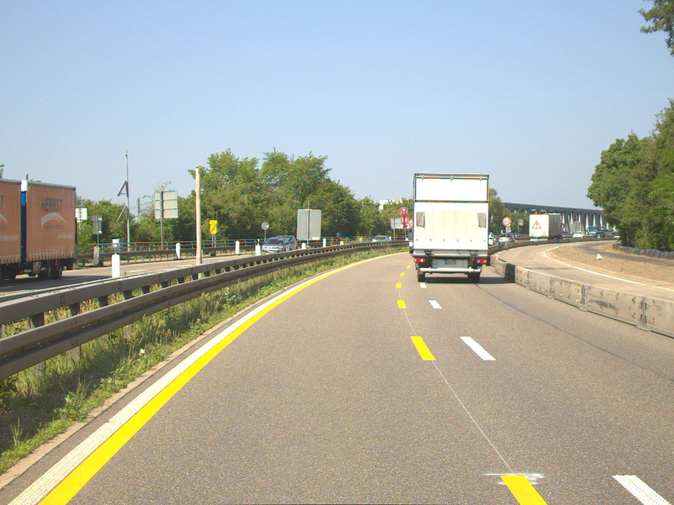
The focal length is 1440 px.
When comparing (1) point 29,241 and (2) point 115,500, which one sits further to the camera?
(1) point 29,241

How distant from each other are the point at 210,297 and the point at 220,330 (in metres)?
2.70

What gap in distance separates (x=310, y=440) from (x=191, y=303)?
40.5 feet

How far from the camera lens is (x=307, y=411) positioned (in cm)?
1272

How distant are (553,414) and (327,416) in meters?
1.97

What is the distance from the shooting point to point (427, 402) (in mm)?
13379

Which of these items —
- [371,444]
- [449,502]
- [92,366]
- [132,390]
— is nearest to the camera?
[449,502]

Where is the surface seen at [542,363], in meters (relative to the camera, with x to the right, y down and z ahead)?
(2.51, 1.35, 17.61)

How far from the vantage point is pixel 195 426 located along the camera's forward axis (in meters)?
11.7

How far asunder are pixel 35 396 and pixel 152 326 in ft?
20.0

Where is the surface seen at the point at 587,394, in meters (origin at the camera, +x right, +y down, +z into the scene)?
(2.46, 1.39, 14.16)

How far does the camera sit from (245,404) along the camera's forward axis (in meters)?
13.2

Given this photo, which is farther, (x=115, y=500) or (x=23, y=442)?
(x=23, y=442)

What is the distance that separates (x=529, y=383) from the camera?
49.9 ft

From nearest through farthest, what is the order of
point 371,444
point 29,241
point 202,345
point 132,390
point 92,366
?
1. point 371,444
2. point 132,390
3. point 92,366
4. point 202,345
5. point 29,241

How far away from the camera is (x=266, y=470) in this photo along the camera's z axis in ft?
31.4

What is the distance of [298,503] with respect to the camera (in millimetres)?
8279

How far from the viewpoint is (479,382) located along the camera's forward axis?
15260 millimetres

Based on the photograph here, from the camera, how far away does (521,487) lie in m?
8.83

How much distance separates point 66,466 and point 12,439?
1184mm

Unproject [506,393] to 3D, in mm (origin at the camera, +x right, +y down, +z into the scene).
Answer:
(1682, 1394, 14381)

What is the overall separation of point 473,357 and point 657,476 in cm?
903

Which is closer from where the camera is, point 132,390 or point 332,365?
point 132,390
